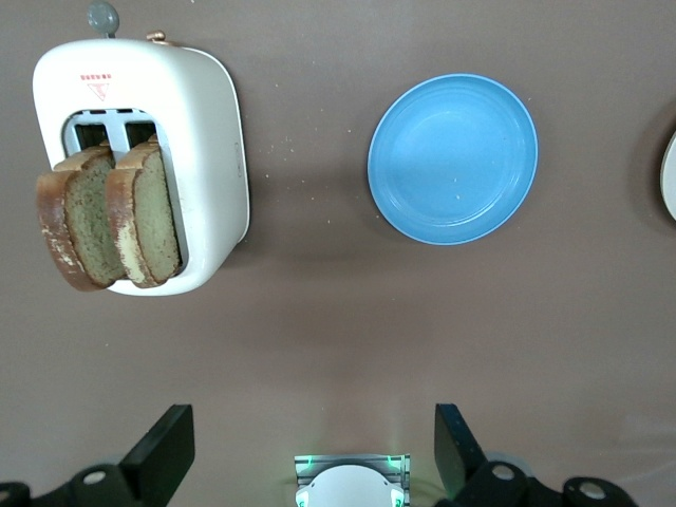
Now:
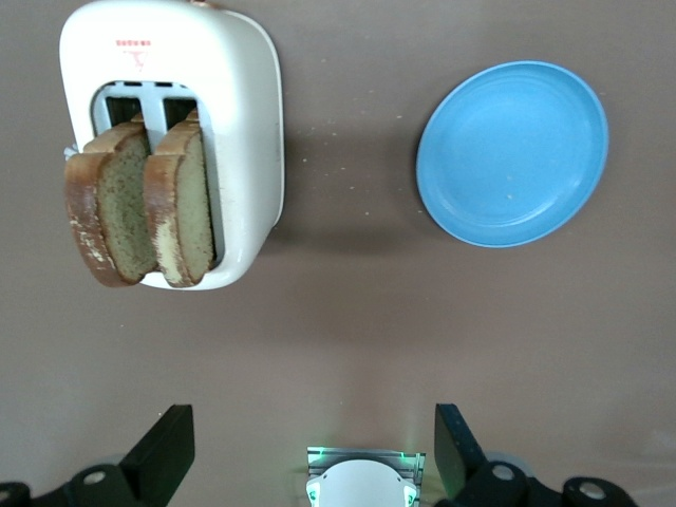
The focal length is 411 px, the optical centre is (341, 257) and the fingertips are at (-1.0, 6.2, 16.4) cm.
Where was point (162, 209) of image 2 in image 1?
[122, 214]
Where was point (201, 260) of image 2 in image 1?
[165, 263]
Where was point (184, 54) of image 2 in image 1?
[141, 84]
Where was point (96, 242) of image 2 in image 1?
[66, 248]
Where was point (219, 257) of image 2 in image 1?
[184, 262]
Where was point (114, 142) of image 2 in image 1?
[81, 161]
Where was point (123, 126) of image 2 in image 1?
[91, 149]
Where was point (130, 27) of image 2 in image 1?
[93, 64]
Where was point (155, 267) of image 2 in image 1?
[125, 273]
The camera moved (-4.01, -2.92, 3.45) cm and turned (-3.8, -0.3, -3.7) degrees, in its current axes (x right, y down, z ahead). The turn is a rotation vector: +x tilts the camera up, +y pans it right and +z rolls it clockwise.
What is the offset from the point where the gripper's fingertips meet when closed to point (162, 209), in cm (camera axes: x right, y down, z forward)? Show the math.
In image 1: (122, 214)
Lens distortion: small
Without the rotation = (122, 214) rotated by (3.8, 0.3, 3.7) degrees = (127, 172)
Shift in y = 172 - 209 = -37 px
Pixels from centre = 172 - 257 = -85 px
Depth = (focal length · move down - pixels from centre · move ahead) / shift = (411 · (-2.92) - (-85) · 3.45) / (-37) = (-1200.12 - (-293.25)) / (-37) = -906.87 / (-37) = 24.5 cm
Right of the camera = (x - centre x) · depth / focal length = (162 - 341) · 24.5 / 411 = -10.7 cm
Down from the camera = (y - centre y) · depth / focal length = (209 - 257) · 24.5 / 411 = -2.9 cm
Offset = (right, down, depth) - fingertips = (-10.7, -2.9, 24.5) - (-1.0, 6.2, 16.4) = (-9.7, -9.1, 8.1) cm
If I closed now, would that point be between the fingertips? no
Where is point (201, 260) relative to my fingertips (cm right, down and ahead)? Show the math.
In image 1: (165, 263)
Lens distortion: small
Without the rotation = (165, 263) rotated by (3.8, 0.3, 3.7) degrees = (168, 224)
Shift in y = 224 - 260 = -36 px
Pixels from centre = 224 - 257 = -33 px
Depth = (focal length · move down - pixels from centre · move ahead) / shift = (411 · (-2.92) - (-33) · 3.45) / (-36) = (-1200.12 - (-113.85)) / (-36) = -1086.27 / (-36) = 30.2 cm
Right of the camera = (x - centre x) · depth / focal length = (201 - 341) · 30.2 / 411 = -10.3 cm
Down from the camera = (y - centre y) · depth / focal length = (260 - 257) · 30.2 / 411 = 0.2 cm
Offset = (right, down, depth) - fingertips = (-10.3, 0.2, 30.2) - (-1.0, 6.2, 16.4) = (-9.3, -6.0, 13.8) cm
If I closed now, would that point be between the fingertips? no
